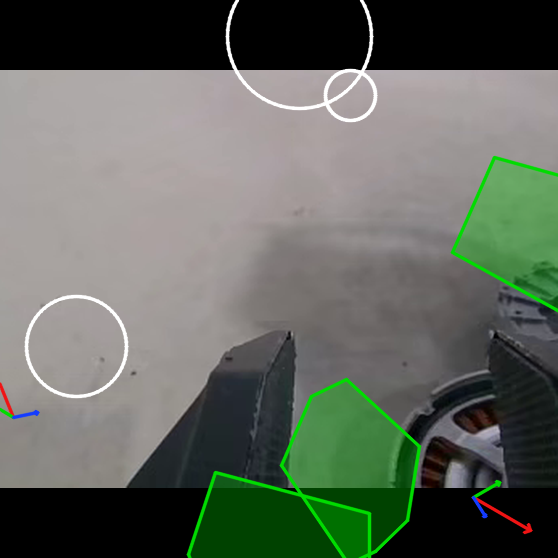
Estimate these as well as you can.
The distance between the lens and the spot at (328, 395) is 22.9 cm.
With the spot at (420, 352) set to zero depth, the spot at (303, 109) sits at 17.7 cm.
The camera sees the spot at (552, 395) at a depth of 7.4 cm.
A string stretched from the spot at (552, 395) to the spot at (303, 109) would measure 37.5 cm.
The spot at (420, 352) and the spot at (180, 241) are 12.8 cm apart.
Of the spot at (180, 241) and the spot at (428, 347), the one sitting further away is the spot at (180, 241).
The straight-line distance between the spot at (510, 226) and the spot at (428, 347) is 11.0 cm.
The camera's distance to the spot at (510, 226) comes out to 32.4 cm.
